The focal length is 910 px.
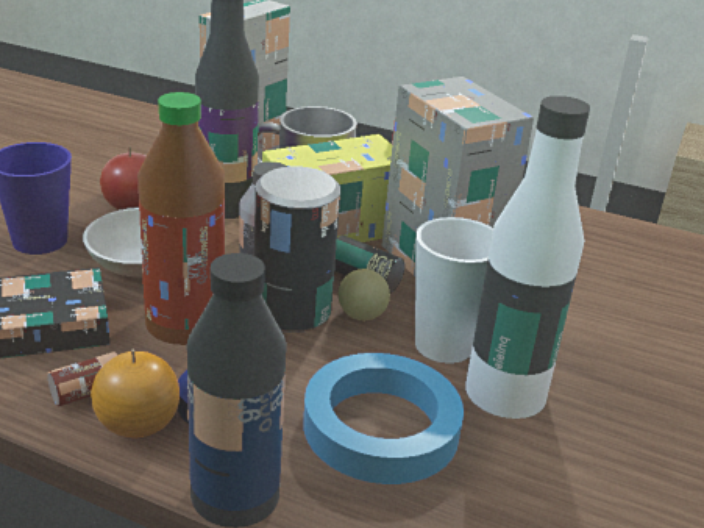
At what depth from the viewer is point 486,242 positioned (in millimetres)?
715

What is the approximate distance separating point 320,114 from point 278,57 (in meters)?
0.073

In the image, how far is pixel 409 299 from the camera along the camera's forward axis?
0.798 meters

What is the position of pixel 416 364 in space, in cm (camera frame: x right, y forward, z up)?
(4.7, 68.1, -7.4)

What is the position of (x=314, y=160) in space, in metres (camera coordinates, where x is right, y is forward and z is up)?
(-0.034, 0.838, 0.096)

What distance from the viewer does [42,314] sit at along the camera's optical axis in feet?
2.261

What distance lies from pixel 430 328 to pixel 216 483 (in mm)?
232

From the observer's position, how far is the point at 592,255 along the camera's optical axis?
2.908ft

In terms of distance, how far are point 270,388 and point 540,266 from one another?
203mm

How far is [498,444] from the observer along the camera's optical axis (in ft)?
2.134

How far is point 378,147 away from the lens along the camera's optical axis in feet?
2.858

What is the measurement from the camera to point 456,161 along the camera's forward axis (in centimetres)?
73.5

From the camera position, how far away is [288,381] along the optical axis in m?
0.689

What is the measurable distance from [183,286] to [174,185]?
0.085 meters

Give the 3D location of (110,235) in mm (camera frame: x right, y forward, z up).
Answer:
(-222, 823, 27)

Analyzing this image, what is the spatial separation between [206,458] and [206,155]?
228 millimetres

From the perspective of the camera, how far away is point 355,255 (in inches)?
31.44
